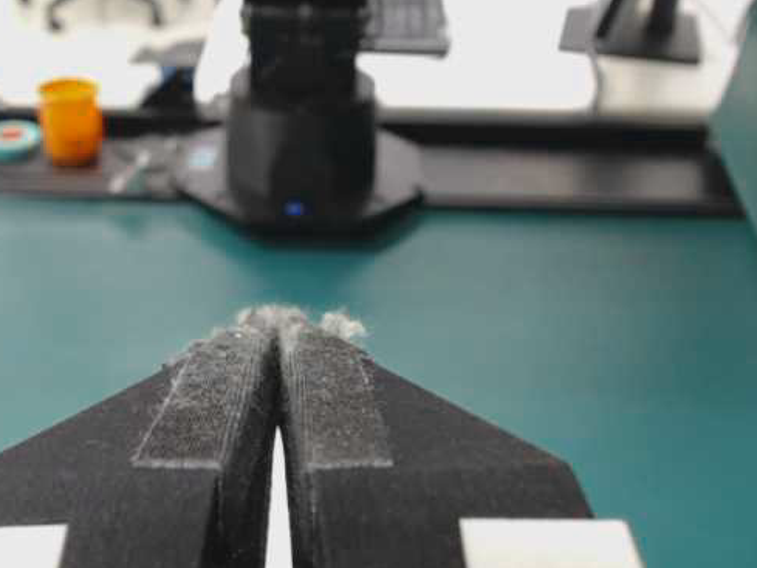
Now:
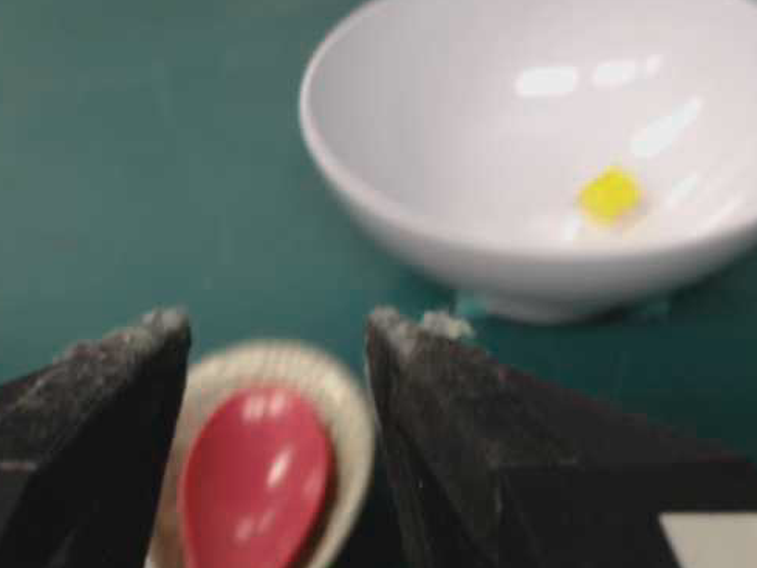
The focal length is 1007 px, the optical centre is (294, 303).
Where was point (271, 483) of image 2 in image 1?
out of view
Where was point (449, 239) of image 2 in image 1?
out of view
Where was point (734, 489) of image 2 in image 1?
on the gripper
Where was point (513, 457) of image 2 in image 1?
on the gripper
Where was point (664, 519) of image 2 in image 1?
on the gripper
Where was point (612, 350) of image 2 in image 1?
out of view
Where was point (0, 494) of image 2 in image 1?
on the gripper
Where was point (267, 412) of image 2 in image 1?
out of view
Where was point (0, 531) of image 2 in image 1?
on the gripper
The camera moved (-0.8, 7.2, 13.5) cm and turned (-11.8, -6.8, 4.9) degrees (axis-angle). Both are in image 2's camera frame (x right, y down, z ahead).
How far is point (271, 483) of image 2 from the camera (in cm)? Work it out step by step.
Match in image 1: out of view, so can't triangulate
Depth ≈ 25.7 cm
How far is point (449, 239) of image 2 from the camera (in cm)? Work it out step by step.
Match in image 1: out of view, so can't triangulate
Depth ≈ 24.9 cm
